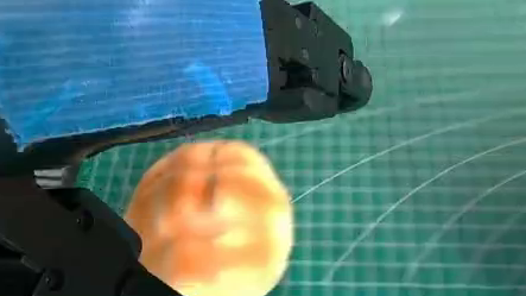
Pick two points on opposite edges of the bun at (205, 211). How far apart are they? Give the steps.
Actual size ≈ 7.6 cm
Endpoints: (156, 162), (277, 283)
Size in pixels = √((277 - 156)² + (283 - 162)²) = 171 px
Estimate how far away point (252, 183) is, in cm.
20.1
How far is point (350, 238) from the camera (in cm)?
22.1
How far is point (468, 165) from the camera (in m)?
0.23
